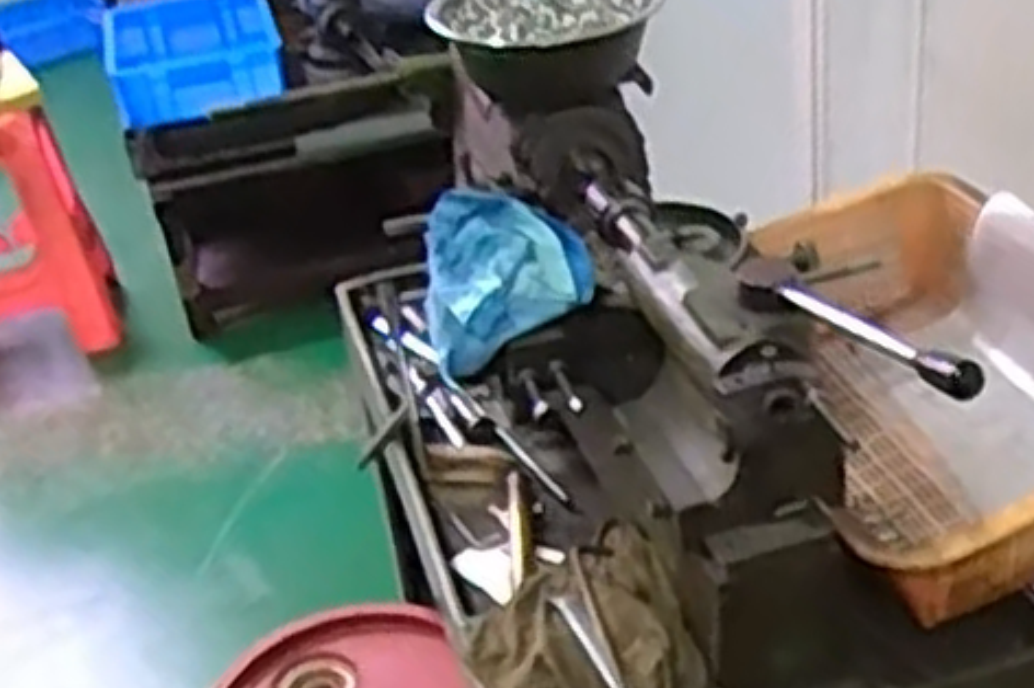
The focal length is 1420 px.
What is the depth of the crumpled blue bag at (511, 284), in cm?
95.2
